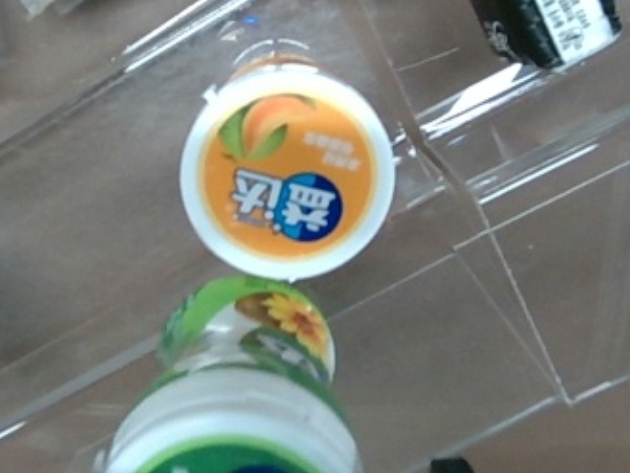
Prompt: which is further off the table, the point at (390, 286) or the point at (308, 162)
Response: the point at (308, 162)

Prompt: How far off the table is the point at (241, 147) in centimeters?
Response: approximately 17.1cm

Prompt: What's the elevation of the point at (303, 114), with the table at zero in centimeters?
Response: approximately 17.1cm

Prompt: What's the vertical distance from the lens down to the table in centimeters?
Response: approximately 35.4cm

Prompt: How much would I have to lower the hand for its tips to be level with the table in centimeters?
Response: approximately 21.7cm

